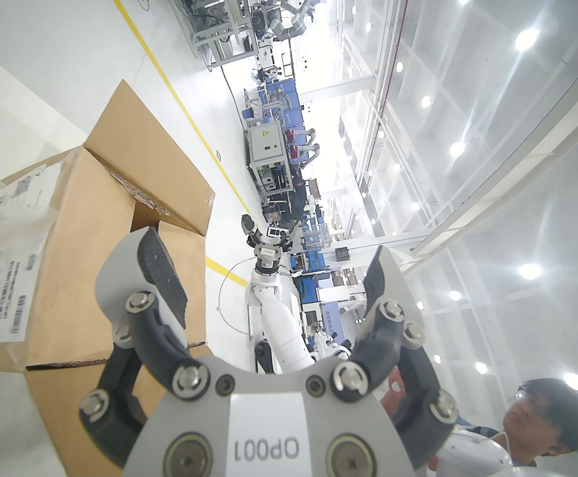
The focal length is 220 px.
Question: Which one's further back, the point at 186,262 or the point at 235,65?
Answer: The point at 235,65.

Question: Which one's further back, the point at 229,299 or the point at 462,336?
Answer: The point at 462,336.

Question: Which one's further back, the point at 373,61 or the point at 411,16?
Answer: The point at 373,61.

Question: Range to the point at 394,195? In metres, please.
Answer: 6.69 m.

Question: how far between the point at 462,336 and the point at 394,195
In metres, please.
Answer: 4.16 m.

Question: Estimate the real-world distance between the point at 186,262 and the point at 411,16. In metres, please.
Answer: 7.06 m.

Question: Distance between the point at 229,299 and the point at 373,61 please
In metres, please.
Answer: 7.77 m.

